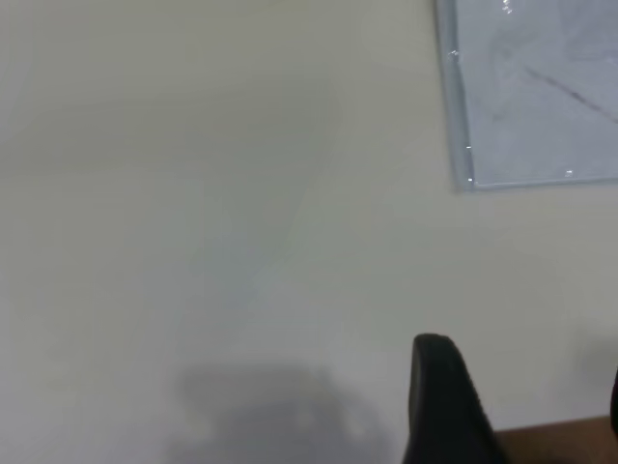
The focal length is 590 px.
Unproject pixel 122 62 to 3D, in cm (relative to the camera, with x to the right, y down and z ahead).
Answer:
(-16.2, -14.8, 50.0)

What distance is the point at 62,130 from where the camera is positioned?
487mm

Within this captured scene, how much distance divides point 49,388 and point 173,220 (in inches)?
6.11

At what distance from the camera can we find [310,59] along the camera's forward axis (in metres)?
0.511

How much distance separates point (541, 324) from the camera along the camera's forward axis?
0.480m

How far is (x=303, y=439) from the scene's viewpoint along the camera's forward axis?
453mm

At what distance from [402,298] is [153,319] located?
0.648ft

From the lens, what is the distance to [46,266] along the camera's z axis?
465 mm

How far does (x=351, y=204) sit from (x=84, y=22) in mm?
273

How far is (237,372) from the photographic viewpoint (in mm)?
459

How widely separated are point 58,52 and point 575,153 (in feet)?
1.456

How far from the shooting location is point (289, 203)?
0.486 meters

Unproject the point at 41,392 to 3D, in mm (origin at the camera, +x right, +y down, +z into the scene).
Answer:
(-206, 115, 448)

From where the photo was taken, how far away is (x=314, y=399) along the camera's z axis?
0.458 meters

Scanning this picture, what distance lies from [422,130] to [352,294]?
153 mm

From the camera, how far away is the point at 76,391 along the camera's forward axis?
44.9 centimetres

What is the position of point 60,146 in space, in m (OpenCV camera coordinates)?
(-0.207, -0.075, 0.484)

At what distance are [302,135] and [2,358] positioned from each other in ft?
0.953
